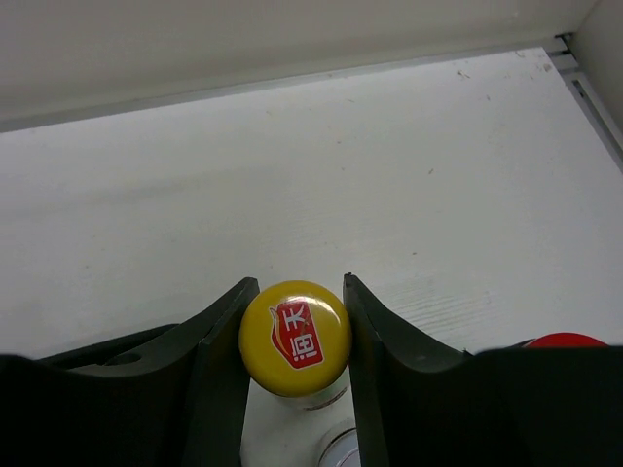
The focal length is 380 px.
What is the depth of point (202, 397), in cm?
7.4
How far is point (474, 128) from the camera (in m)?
0.402
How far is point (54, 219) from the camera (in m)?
0.358
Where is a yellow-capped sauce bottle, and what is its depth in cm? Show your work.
Location: (295, 338)
Edge pixels: (238, 341), (349, 347)
Span in the image = √((349 − 238)² + (347 − 341)²) = 111 px
Actual span ≈ 3.1 cm
Depth = focal length × actual span / span in the image = 380 × 3.1 / 111 = 10.6 cm
